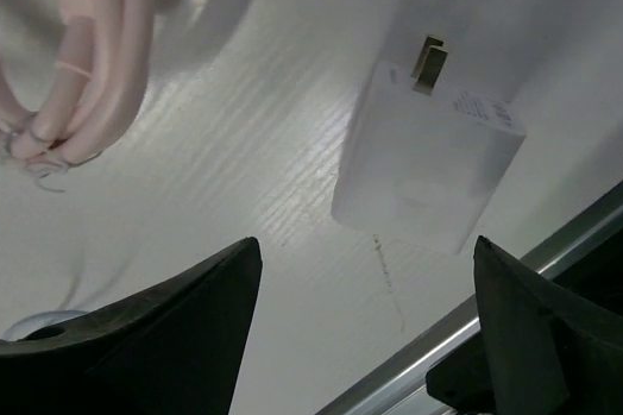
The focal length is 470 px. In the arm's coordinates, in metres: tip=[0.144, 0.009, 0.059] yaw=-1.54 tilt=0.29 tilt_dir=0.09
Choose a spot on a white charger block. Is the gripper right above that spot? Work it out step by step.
White charger block: at (426, 159)
Going straight down, the gripper lands at: (369, 207)
Gap right in the picture ≈ 0.020 m
Gap up in the picture ≈ 0.019 m
Picture right, in the arm's axes = (cos(yaw), sin(yaw)) = (cos(-1.54), sin(-1.54)) = (0.031, -1.000)
Picture up, in the arm's axes = (-sin(yaw), cos(yaw)) = (1.000, 0.031)
Move = gap right × picture right + gap up × picture up = 0.020 × (0.031, -1.000) + 0.019 × (1.000, 0.031) = (0.020, -0.019) m
Goal = tip + move = (0.144, 0.009) + (0.020, -0.019) = (0.164, -0.010) m
Distance to move = √(0.020² + (-0.019)²) = 0.028 m
Lined up (within 0.02 m)? 0.028 ≥ 0.02, so no
